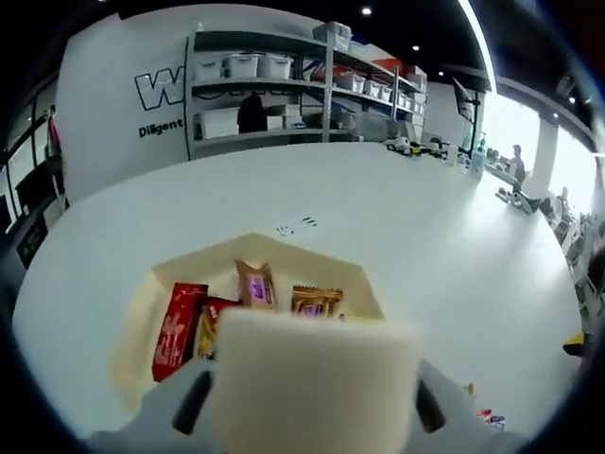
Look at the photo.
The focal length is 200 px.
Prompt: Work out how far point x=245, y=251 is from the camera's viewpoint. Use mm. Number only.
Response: 184

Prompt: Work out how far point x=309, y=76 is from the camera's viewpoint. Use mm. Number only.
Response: 1771

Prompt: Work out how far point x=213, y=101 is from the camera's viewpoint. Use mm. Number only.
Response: 1700

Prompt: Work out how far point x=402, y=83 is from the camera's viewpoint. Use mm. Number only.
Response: 2678

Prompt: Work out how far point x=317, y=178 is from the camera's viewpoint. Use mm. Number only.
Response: 446

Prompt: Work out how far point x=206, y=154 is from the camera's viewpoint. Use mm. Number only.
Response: 1914

